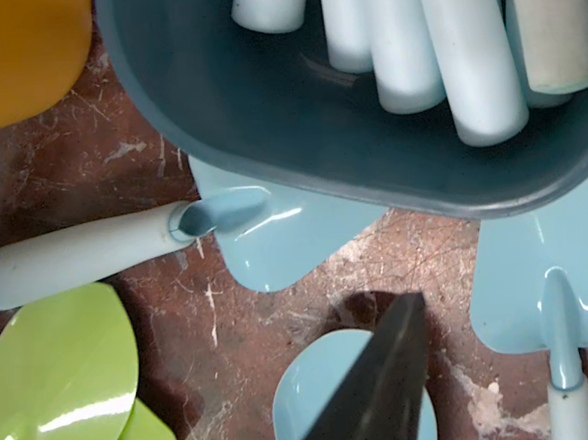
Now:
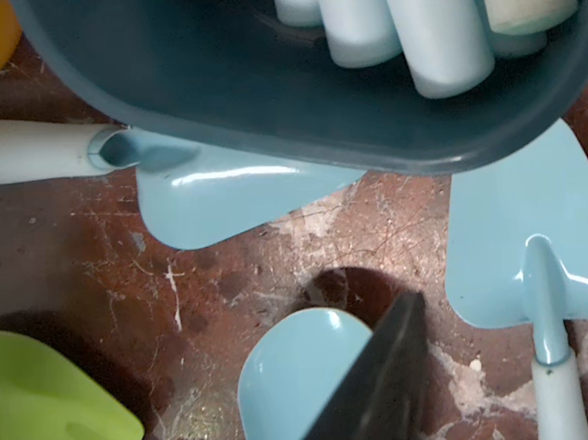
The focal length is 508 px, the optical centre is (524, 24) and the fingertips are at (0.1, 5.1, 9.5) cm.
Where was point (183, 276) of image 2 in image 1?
[221, 294]
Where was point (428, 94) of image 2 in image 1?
[470, 143]
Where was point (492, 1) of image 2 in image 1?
[533, 65]
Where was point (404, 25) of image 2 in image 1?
[452, 82]
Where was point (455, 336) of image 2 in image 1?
[475, 360]
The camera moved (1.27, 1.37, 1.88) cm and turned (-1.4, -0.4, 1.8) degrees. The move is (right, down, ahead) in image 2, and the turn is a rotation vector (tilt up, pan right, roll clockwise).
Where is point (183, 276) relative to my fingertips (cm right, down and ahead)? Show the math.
In image 1: (221, 294)
Lens distortion: small
Corrected for the turn = (221, 294) rotated by (1.4, 0.4, -1.8) degrees = (238, 286)
Shift in x = 238 - 183 = 55 px
Pixels from centre = 238 - 524 = -286 px
Depth = (focal length * move right - pixels from centre * move ahead) / shift = (508 * 1.27 - (-286) * 1.88) / 55 = (645.16 - (-537.68)) / 55 = 1182.84 / 55 = 21.5 cm
Right of the camera ≈ -14.5 cm
Down from the camera ≈ 10.0 cm
Offset = (right, down, depth) - fingertips = (-14.5, 10.0, 21.5) - (0.1, 5.1, 9.5) = (-14.6, 4.9, 12.0) cm
If I closed now, would that point be between the fingertips? no
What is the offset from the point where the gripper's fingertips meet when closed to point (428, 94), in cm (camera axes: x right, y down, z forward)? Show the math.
In image 1: (470, 143)
Lens distortion: small
Corrected for the turn = (470, 143) rotated by (1.4, 0.4, -1.8) degrees = (477, 131)
Shift in x = 477 - 428 = 49 px
Pixels from centre = 477 - 524 = -47 px
Depth = (focal length * move right - pixels from centre * move ahead) / shift = (508 * 1.27 - (-47) * 1.88) / 49 = (645.16 - (-88.36)) / 49 = 733.52 / 49 = 15.0 cm
Right of the camera ≈ -2.8 cm
Down from the camera ≈ 1.9 cm
Offset = (right, down, depth) - fingertips = (-2.8, 1.9, 15.0) - (0.1, 5.1, 9.5) = (-2.9, -3.2, 5.5) cm
If I closed now, would that point be between the fingertips? no
